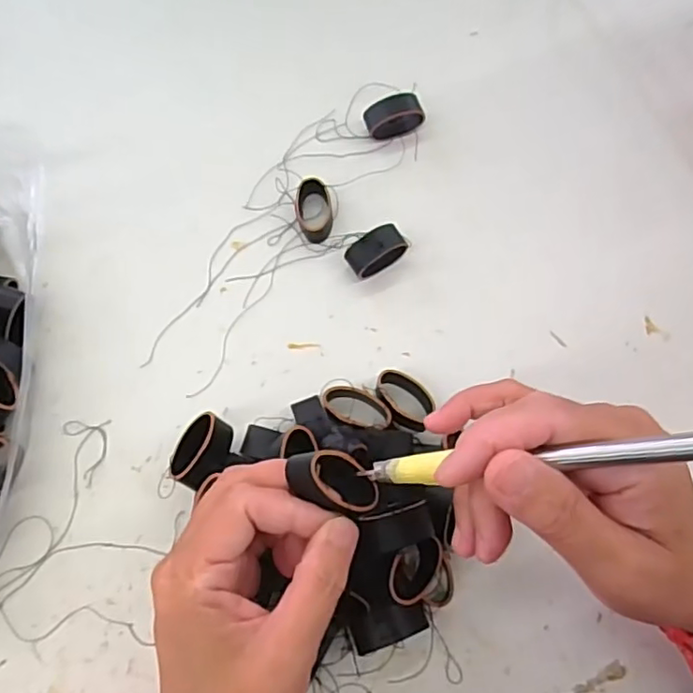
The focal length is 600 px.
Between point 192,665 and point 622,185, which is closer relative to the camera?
point 192,665

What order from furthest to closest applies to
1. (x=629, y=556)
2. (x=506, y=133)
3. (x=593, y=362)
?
(x=506, y=133)
(x=593, y=362)
(x=629, y=556)

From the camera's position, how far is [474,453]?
0.698 ft

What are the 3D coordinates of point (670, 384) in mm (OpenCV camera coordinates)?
(191, 22, 355)

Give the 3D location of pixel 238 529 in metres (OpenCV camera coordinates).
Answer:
(-0.043, 0.072, 0.237)

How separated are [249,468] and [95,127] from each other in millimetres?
294

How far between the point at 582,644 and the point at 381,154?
31.8 cm

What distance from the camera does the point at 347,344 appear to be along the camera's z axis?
0.375 metres

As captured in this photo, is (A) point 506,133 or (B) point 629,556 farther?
(A) point 506,133

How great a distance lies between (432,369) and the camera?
36.6 cm

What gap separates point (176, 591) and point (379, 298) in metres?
0.216

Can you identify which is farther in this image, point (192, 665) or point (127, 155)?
point (127, 155)

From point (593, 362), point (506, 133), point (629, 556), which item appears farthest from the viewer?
point (506, 133)

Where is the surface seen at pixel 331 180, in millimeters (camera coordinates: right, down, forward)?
(-10, -112, 407)

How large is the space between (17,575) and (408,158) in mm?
349

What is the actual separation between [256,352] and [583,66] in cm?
30.4

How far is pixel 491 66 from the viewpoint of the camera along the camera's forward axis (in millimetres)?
429

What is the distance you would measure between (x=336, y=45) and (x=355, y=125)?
0.252 feet

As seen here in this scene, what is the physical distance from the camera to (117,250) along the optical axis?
397mm

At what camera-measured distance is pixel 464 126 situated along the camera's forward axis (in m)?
0.413

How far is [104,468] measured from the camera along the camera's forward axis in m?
0.357

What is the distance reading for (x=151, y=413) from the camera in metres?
0.366

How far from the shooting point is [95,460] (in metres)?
0.358
